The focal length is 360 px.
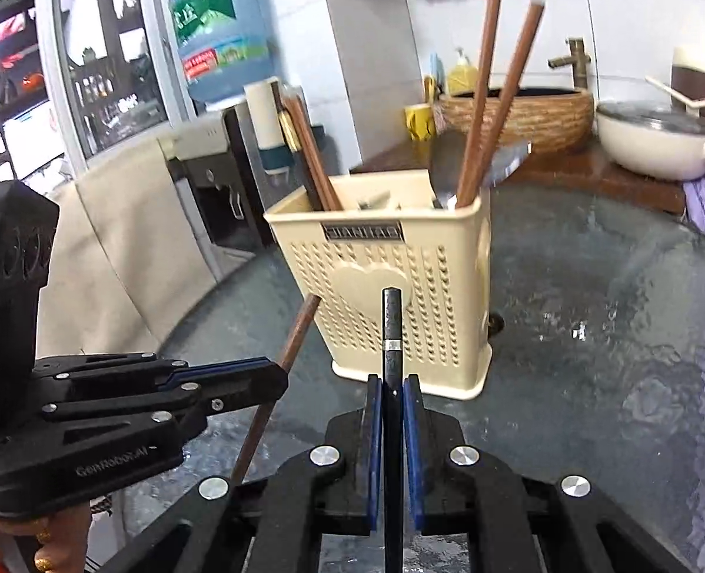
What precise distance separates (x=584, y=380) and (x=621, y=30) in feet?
3.362

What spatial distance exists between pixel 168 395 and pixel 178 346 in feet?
1.135

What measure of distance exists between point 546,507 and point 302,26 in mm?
1078

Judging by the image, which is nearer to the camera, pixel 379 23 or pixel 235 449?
pixel 235 449

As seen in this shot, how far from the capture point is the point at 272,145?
82.3 centimetres

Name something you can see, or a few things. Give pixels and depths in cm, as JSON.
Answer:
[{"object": "black chopstick", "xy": [392, 412], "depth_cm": 10.9}]

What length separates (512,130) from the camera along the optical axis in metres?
0.636

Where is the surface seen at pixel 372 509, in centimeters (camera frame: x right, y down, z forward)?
(0.3, 4.7, 6.6)

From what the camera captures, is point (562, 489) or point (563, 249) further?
point (563, 249)

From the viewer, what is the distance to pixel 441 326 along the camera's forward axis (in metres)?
0.229

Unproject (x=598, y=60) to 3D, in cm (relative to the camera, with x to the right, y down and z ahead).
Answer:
(67.4, -65.6, 69.9)

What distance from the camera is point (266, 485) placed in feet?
0.226

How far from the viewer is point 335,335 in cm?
29.0

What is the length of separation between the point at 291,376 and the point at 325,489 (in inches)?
10.66

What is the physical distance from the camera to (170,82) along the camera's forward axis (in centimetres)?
94.2

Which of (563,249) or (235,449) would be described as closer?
(235,449)

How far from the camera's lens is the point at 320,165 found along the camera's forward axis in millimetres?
276

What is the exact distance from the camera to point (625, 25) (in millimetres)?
578
